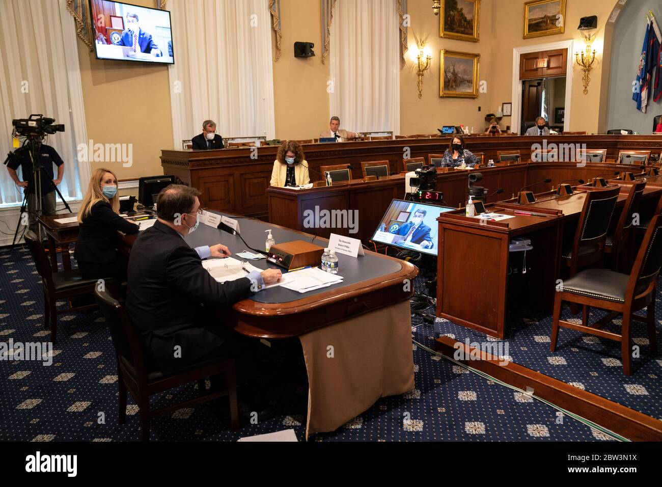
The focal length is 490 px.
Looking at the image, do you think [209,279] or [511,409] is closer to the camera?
[209,279]

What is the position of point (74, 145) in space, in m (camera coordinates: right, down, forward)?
(-3.68, -1.40, 7.06)

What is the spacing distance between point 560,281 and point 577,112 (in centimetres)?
945

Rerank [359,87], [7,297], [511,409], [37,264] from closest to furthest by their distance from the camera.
[511,409] → [37,264] → [7,297] → [359,87]

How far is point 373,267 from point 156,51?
6234mm

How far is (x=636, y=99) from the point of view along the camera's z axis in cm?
1070

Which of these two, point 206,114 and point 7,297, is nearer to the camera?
point 7,297

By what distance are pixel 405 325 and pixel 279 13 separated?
7.68 metres

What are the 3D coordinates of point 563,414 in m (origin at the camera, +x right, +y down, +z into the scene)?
(1.23, 0.90, 2.60)

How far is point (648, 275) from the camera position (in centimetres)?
301

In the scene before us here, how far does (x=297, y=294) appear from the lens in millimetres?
2254

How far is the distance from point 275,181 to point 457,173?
7.80 feet

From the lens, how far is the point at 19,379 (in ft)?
10.2

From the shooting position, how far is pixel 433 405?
8.86 feet

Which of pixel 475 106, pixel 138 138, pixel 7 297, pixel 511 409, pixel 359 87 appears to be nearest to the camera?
pixel 511 409

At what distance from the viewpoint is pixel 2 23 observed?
632 centimetres

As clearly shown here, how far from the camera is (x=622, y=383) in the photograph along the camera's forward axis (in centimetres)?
290

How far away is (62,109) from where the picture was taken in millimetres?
6859

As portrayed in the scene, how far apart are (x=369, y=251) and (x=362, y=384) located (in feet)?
2.58

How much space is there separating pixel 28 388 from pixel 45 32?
5541 millimetres

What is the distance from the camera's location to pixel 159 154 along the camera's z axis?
306 inches

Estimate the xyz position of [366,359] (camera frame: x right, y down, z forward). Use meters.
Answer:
(0.18, 0.59, 2.52)
